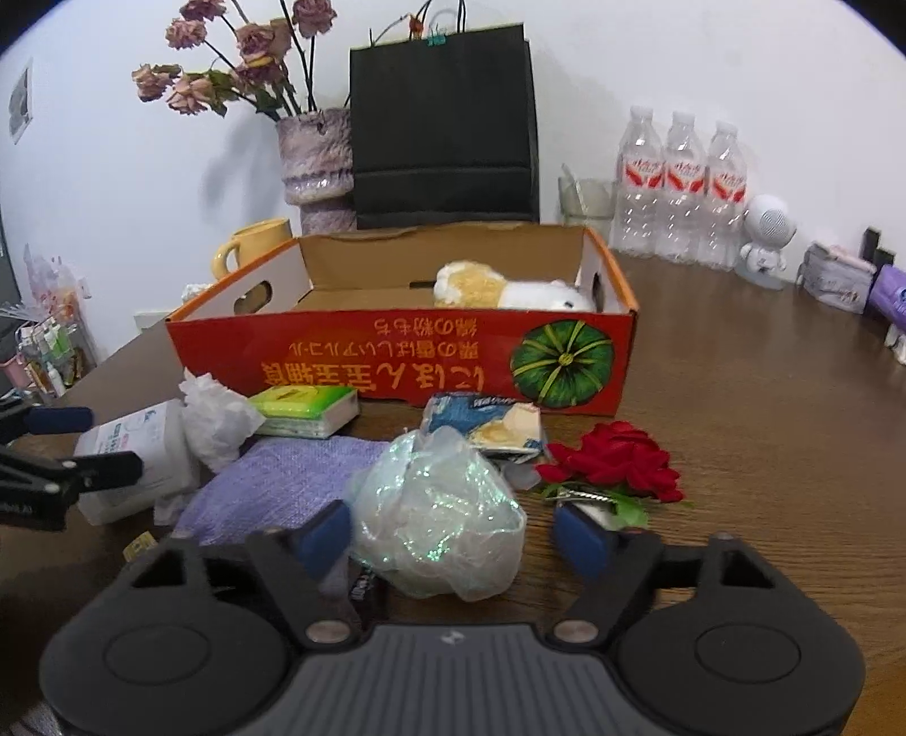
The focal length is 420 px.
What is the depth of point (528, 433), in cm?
22.0
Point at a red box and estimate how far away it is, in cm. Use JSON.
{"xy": [396, 356], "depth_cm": 25.0}
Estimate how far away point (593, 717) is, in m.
0.039
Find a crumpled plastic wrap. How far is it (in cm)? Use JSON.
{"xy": [439, 516], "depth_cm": 12.7}
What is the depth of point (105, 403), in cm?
32.3
